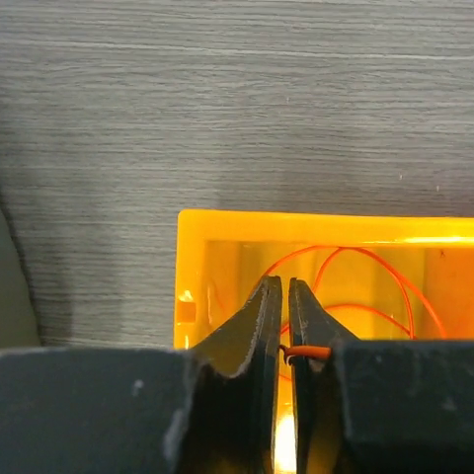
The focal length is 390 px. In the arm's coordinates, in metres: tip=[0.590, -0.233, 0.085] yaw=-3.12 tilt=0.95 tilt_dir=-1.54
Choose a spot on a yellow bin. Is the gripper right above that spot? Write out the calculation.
Yellow bin: pixel (351, 225)
Spot straight below the gripper: (286, 281)
Gap right in the picture ≈ 0.023 m
Gap up in the picture ≈ 0.021 m
Picture right, in the arm's axes = (cos(yaw), sin(yaw)) = (cos(-3.12), sin(-3.12)) = (-1.000, -0.022)
Picture up, in the arm's axes = (-sin(yaw), cos(yaw)) = (0.022, -1.000)
Move = gap right × picture right + gap up × picture up = 0.023 × (-1.000, -0.022) + 0.021 × (0.022, -1.000) = (-0.023, -0.022) m
New position = tip + move = (0.590, -0.233) + (-0.023, -0.022) = (0.567, -0.255) m
Length of the move = √((-0.023)² + (-0.022)²) = 0.032 m
Lined up (within 0.02 m)? 0.032 ≥ 0.02, so no
